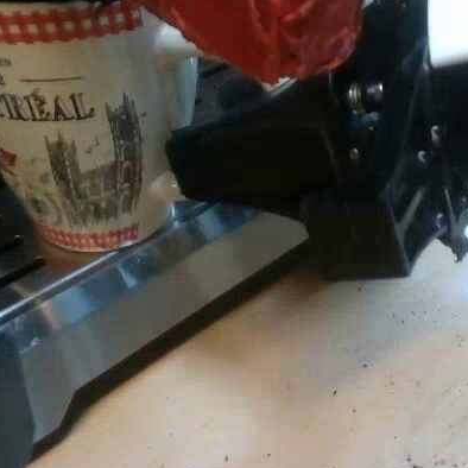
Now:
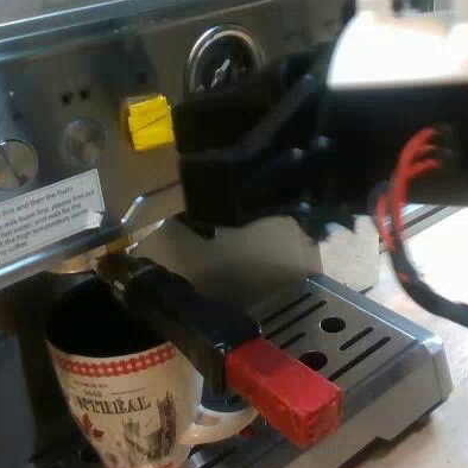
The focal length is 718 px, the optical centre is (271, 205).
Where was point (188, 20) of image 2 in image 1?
out of view
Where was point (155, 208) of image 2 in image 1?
out of view
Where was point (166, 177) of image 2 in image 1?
out of view
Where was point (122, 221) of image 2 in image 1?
out of view
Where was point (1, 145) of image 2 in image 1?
out of view
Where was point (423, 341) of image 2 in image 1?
hidden
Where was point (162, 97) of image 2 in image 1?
out of view
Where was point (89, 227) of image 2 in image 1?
out of view
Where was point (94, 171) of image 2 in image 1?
out of view
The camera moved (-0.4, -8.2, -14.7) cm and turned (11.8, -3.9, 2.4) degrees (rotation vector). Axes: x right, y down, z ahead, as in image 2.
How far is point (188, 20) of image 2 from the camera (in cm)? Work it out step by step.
Match in image 1: out of view, so can't triangulate
Depth by eye ~ 30.7 cm
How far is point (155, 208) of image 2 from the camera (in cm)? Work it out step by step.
Match in image 1: out of view, so can't triangulate
Depth by eye ~ 31.6 cm
